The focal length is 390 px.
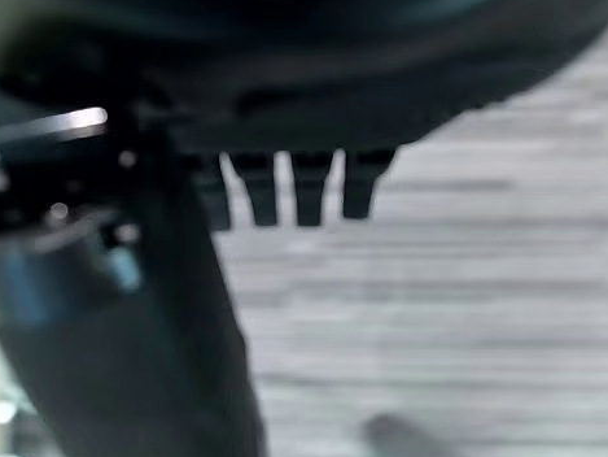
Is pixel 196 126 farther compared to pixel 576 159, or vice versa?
pixel 576 159

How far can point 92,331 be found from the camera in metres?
0.065

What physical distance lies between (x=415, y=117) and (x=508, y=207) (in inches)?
27.58

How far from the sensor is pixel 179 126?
0.067 metres

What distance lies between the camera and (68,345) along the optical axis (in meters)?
0.066

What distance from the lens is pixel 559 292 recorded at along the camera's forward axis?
0.619m

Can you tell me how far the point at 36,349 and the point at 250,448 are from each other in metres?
0.051

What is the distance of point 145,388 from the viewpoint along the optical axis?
0.072 m

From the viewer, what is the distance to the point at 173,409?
0.075 meters

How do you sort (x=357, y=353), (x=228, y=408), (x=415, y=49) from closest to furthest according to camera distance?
(x=415, y=49) → (x=228, y=408) → (x=357, y=353)

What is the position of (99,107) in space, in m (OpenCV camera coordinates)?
(-0.032, -0.019, 0.060)

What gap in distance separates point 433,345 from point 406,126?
61.3 cm

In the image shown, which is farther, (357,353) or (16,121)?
(357,353)

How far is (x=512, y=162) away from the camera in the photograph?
70.5cm

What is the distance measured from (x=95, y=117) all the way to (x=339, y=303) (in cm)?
61.7

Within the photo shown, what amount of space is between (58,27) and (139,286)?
0.038m

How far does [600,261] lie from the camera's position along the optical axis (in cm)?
62.8

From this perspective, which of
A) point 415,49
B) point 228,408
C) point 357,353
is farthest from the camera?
point 357,353

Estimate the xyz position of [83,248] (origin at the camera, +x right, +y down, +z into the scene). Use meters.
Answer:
(-0.034, 0.003, 0.061)

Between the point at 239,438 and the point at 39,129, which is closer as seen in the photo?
the point at 39,129

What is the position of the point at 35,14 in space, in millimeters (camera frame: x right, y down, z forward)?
(-32, -25, 46)

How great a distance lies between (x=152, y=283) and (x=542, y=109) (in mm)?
851

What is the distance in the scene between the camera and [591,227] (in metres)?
0.648
